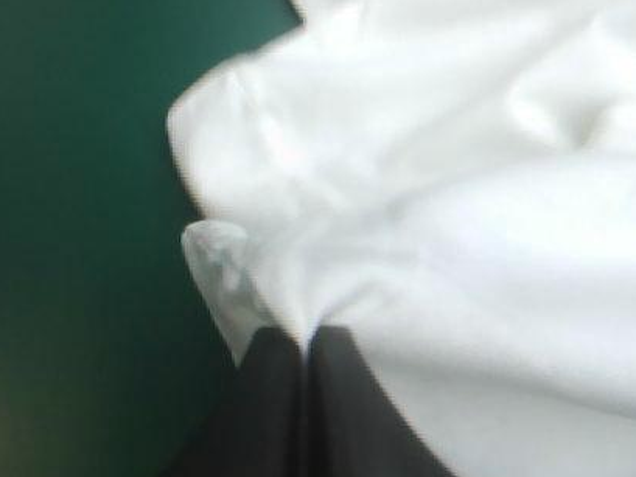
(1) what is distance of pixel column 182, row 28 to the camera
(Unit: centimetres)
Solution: It's 25 centimetres away.
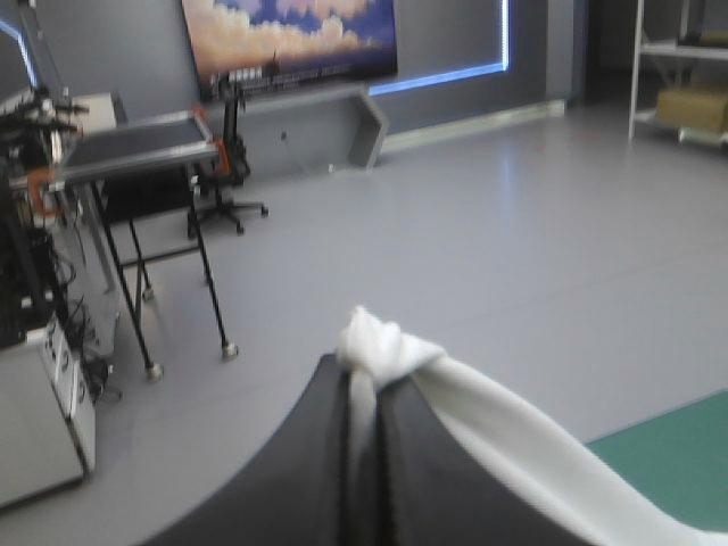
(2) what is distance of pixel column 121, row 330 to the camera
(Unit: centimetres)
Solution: It's 240 centimetres away.
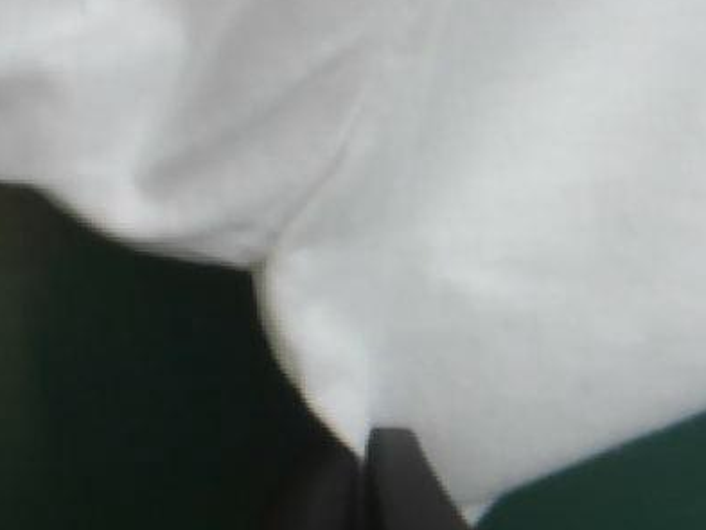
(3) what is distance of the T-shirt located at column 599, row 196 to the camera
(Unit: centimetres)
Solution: It's 13 centimetres away.
